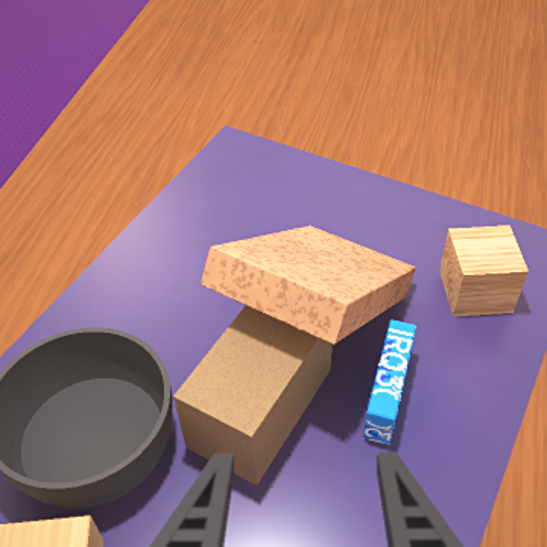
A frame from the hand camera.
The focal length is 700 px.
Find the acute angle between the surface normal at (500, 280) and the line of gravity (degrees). 88°
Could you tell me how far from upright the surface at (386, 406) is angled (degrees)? 89°
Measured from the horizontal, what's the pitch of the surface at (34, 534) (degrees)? 0°
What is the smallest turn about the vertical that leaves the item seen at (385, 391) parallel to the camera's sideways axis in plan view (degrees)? 72°
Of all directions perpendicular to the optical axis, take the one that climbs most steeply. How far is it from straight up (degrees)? 48°
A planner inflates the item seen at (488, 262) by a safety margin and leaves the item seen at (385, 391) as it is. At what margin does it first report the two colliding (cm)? 4 cm
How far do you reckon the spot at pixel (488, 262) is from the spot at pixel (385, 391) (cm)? 10 cm
